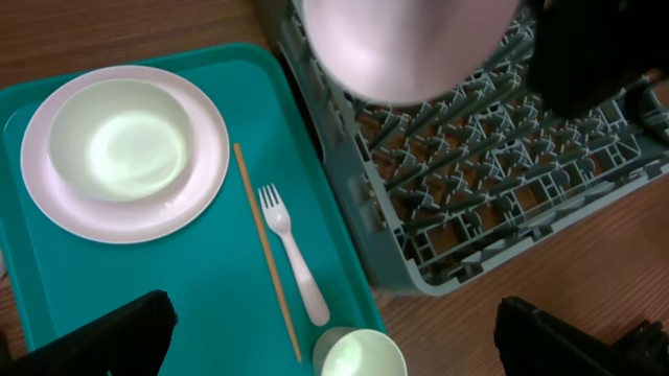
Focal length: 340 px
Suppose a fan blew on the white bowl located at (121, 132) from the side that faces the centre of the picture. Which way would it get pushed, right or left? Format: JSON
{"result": "left"}
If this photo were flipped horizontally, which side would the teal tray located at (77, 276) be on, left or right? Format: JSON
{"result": "right"}
